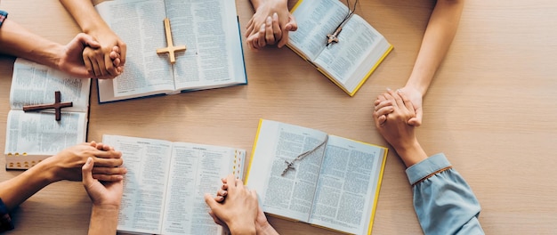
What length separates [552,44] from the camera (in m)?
1.42

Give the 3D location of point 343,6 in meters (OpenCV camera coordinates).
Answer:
(0.19, -0.32, 1.42)

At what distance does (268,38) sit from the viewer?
1.32 meters

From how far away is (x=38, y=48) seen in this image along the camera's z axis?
1298 millimetres

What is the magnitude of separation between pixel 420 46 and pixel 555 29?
15.8 inches

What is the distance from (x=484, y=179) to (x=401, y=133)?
27 cm

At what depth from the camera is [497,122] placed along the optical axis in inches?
54.4

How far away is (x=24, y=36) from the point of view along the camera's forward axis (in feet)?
4.27

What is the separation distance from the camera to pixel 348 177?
53.0 inches

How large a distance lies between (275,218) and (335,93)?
0.38 meters

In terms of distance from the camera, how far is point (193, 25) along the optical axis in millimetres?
1369

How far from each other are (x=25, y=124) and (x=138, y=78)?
1.03 ft

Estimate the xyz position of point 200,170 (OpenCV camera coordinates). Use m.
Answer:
(-0.21, 0.14, 1.32)

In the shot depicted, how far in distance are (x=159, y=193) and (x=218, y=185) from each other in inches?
6.1

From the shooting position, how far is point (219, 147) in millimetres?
1330

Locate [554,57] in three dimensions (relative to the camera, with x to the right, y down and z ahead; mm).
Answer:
(794, -173, 1416)

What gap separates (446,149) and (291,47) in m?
0.52

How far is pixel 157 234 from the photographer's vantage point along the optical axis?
50.9 inches
